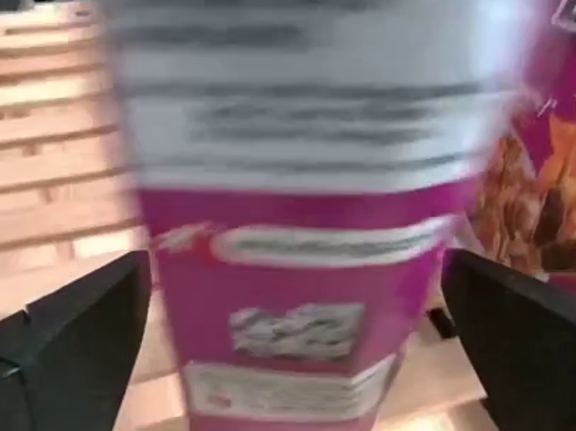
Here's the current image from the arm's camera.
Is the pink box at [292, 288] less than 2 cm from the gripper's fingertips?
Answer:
no
